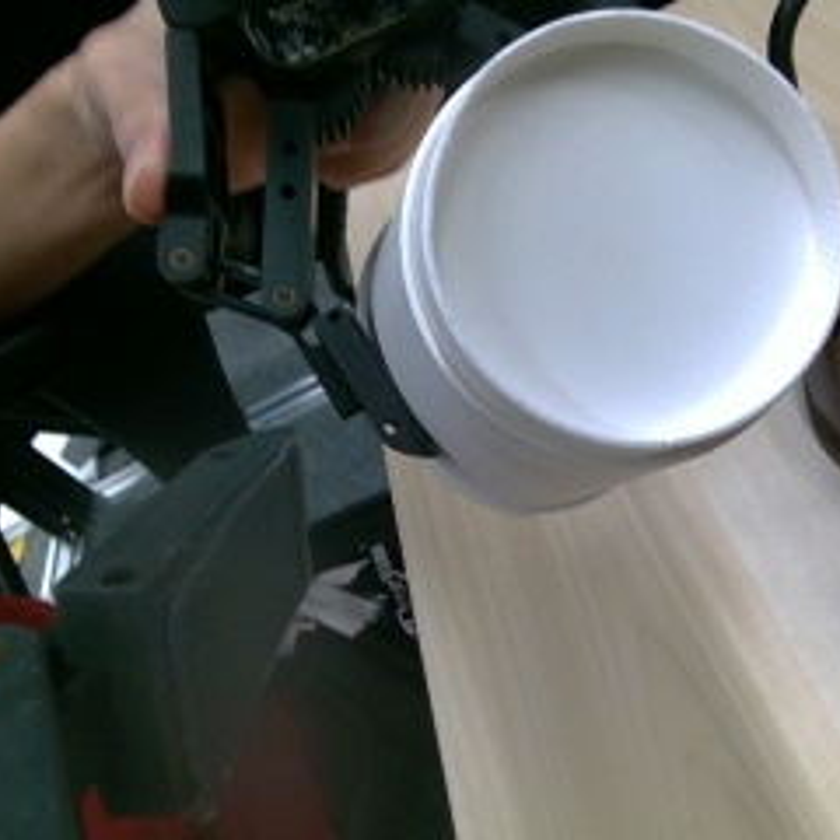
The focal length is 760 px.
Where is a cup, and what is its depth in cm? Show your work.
Position in the image: (607, 271)
Edges: (508, 51), (703, 451)
Apparent size = √((703 - 508)² + (451 - 51)²) = 445 px
Physical size ≈ 5.8 cm
Distance = focal length · physical size / apparent size = 760 · 5.8 / 445 = 9.9 cm
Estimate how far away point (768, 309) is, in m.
0.11
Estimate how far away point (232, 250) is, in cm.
16.6
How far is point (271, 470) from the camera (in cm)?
8.6
